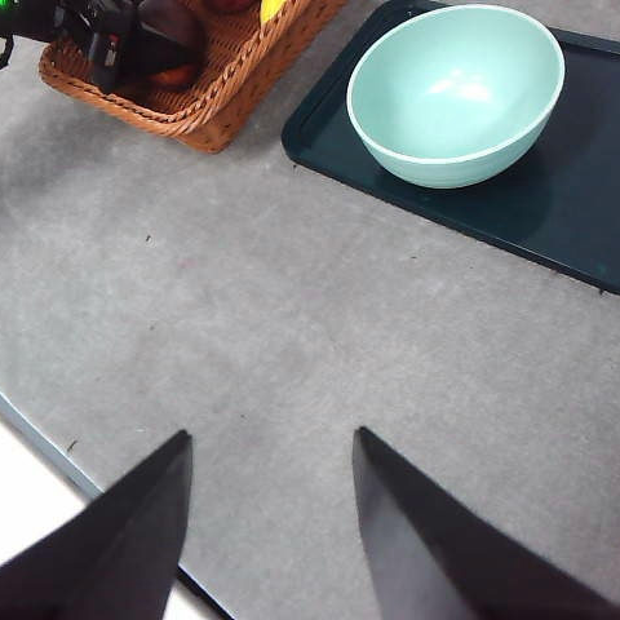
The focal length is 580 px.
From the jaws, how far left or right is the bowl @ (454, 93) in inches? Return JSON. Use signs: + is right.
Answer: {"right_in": 4.8}
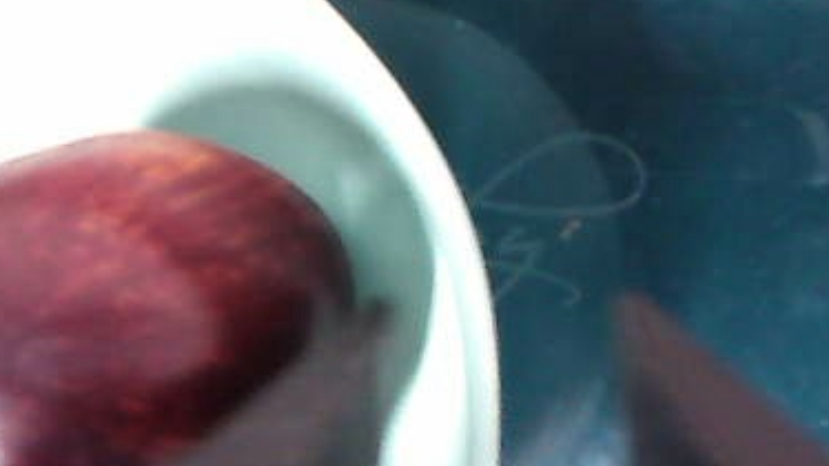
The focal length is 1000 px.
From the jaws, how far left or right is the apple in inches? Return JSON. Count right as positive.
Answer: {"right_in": -1.7}
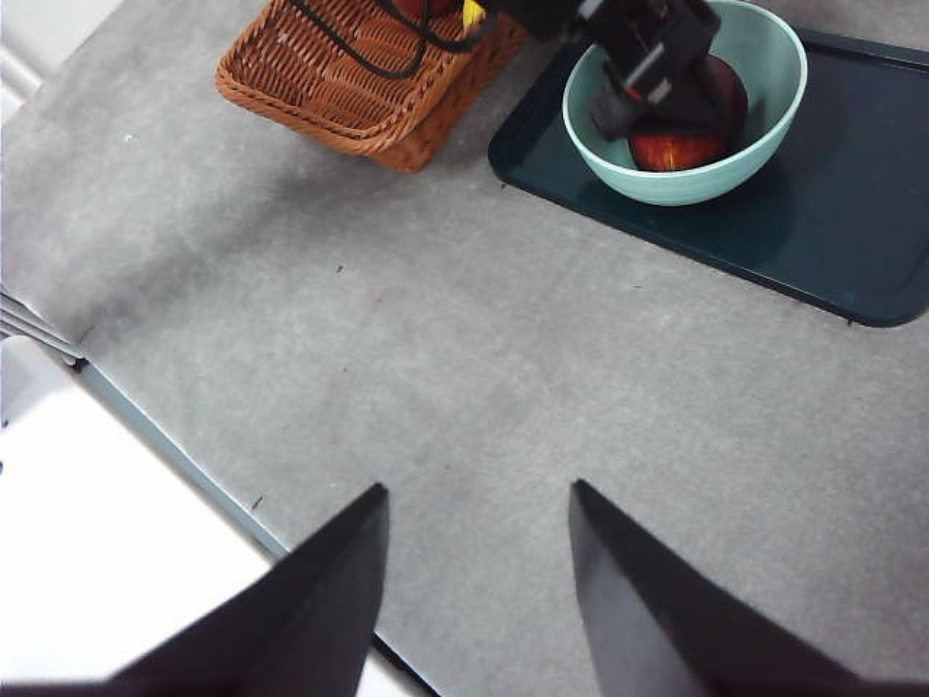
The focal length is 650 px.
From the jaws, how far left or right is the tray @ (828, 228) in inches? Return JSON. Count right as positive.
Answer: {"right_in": 7.0}
